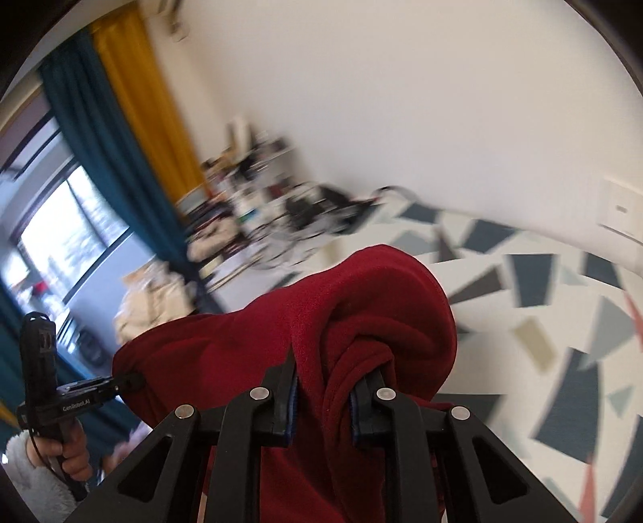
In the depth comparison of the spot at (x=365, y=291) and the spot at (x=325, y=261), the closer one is the spot at (x=365, y=291).
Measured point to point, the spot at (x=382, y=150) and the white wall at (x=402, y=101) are 13.8 cm apart.
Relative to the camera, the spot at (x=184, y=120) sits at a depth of 100.8 cm.
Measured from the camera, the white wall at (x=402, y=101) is 37.2 cm away.
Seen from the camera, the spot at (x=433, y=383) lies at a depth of 11.1 cm.
